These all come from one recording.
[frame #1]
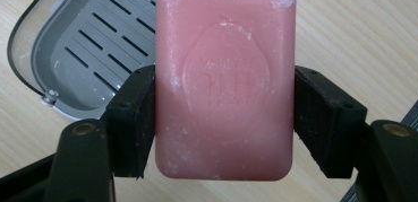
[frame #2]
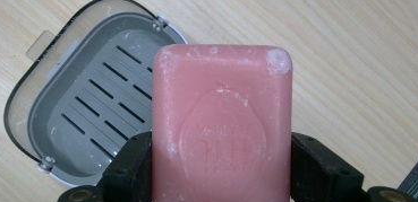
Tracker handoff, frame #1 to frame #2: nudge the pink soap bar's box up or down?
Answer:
Down.
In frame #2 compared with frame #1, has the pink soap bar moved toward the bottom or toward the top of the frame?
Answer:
Toward the bottom.
